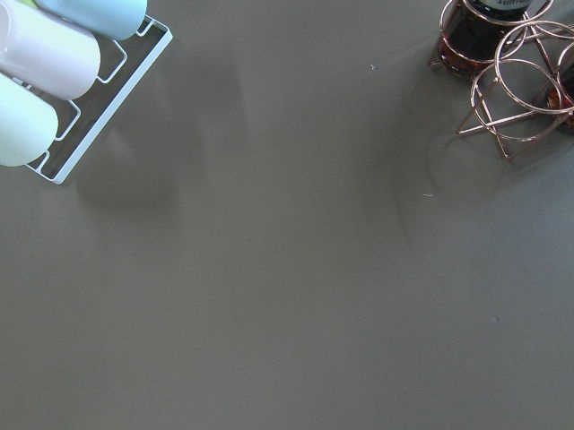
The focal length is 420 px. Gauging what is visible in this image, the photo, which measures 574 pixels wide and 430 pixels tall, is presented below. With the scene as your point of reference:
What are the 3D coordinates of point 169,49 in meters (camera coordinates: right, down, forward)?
(-0.143, -0.205, 0.509)

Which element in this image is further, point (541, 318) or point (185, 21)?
point (185, 21)

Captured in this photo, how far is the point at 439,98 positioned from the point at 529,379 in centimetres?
30.5

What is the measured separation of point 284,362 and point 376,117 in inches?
11.14

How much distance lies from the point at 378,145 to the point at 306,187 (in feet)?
0.307

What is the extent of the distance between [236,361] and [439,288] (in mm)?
220

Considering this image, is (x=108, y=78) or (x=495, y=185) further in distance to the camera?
(x=108, y=78)

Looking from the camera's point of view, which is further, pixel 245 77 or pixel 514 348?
pixel 245 77

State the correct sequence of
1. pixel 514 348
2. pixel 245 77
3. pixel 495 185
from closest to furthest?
pixel 514 348, pixel 495 185, pixel 245 77

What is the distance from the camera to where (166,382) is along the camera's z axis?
0.424 m

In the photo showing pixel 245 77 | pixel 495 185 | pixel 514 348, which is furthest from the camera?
pixel 245 77

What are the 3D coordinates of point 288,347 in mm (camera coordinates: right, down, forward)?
(1, 132, 423)

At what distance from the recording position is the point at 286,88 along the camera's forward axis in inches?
19.15

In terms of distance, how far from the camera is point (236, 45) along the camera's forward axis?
19.83 inches

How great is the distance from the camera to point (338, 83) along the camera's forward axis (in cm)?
48.3

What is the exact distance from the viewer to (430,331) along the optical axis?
416 mm

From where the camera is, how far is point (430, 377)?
0.407 m

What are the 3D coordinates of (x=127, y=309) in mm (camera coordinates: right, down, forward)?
(-170, 98, 443)

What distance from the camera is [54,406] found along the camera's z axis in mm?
427

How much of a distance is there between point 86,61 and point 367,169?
1.000 feet

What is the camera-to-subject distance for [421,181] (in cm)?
45.1

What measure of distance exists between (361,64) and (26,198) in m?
0.418

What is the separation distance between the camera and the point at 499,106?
0.464m
